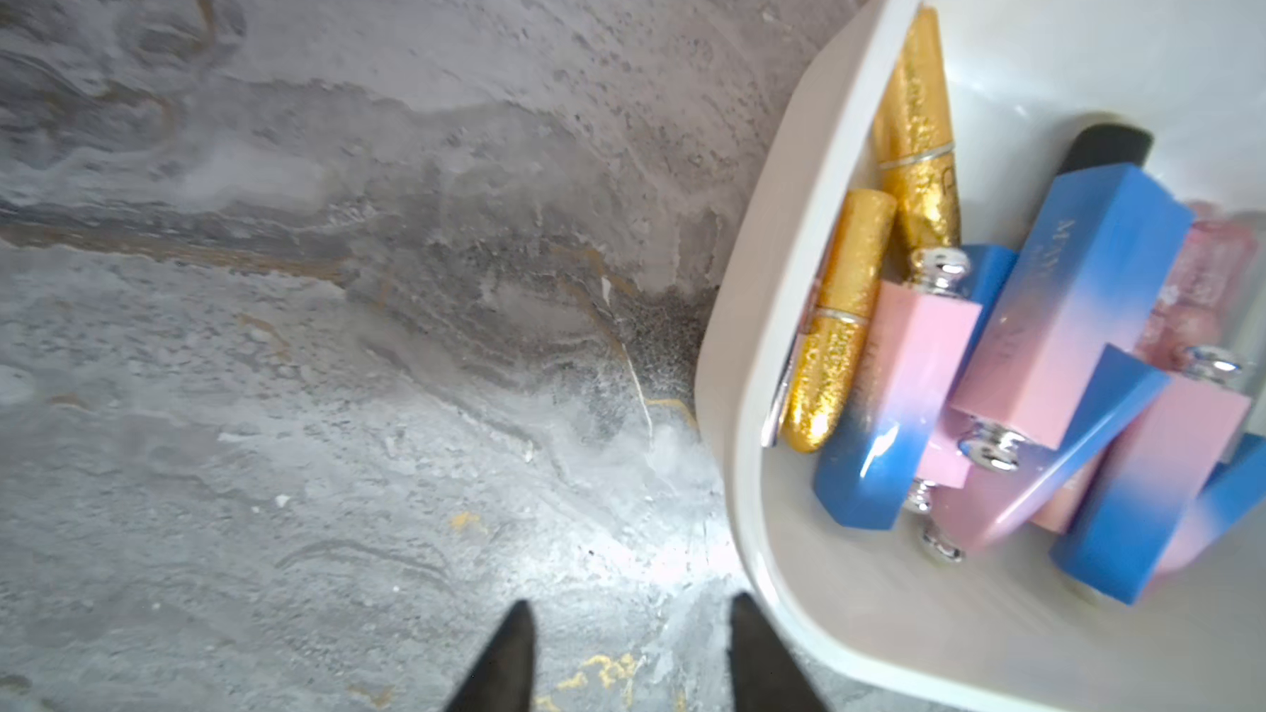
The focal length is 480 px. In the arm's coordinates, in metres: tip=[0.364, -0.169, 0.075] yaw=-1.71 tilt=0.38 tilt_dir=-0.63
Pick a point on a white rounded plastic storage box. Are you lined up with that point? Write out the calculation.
White rounded plastic storage box: pixel (1152, 18)
Spot straight below the gripper: (599, 485)
Gap right in the picture ≈ 0.145 m
Gap up in the picture ≈ 0.125 m
Picture right, in the arm's axes = (cos(yaw), sin(yaw)) = (cos(-1.71), sin(-1.71)) = (-0.139, -0.990)
Picture up, in the arm's axes = (-sin(yaw), cos(yaw)) = (0.990, -0.139)
Move = gap right × picture right + gap up × picture up = 0.145 × (-0.139, -0.990) + 0.125 × (0.990, -0.139) = (0.104, -0.161) m
Target = tip + move = (0.364, -0.169) + (0.104, -0.161) = (0.468, -0.330) m
Length of the move = √(0.104² + (-0.161)²) = 0.192 m
Lined up (within 0.02 m)? 0.192 ≥ 0.02, so no
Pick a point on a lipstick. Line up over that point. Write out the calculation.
Lipstick: pixel (831, 346)
Spot straight below the gripper: (599, 485)
Gap right in the picture ≈ 0.071 m
Gap up in the picture ≈ 0.043 m
Picture right, in the arm's axes = (cos(yaw), sin(yaw)) = (cos(-1.71), sin(-1.71)) = (-0.139, -0.990)
Picture up, in the arm's axes = (-sin(yaw), cos(yaw)) = (0.990, -0.139)
Move = gap right × picture right + gap up × picture up = 0.071 × (-0.139, -0.990) + 0.043 × (0.990, -0.139) = (0.033, -0.076) m
Target = tip + move = (0.364, -0.169) + (0.033, -0.076) = (0.397, -0.245) m
Length of the move = √(0.033² + (-0.076)²) = 0.083 m
Lined up before moving (within 0.02 m)? 0.083 ≥ 0.02, so no
